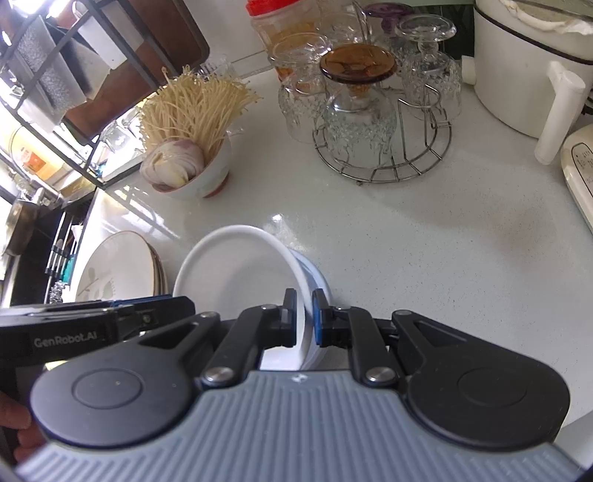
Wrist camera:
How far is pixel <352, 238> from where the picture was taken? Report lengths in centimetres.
26.7 cm.

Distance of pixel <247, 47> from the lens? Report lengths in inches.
Close to 16.5 in.

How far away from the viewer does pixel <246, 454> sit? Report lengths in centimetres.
Approximately 3.3 cm.

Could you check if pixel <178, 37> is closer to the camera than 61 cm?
Yes

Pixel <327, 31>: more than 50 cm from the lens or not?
No

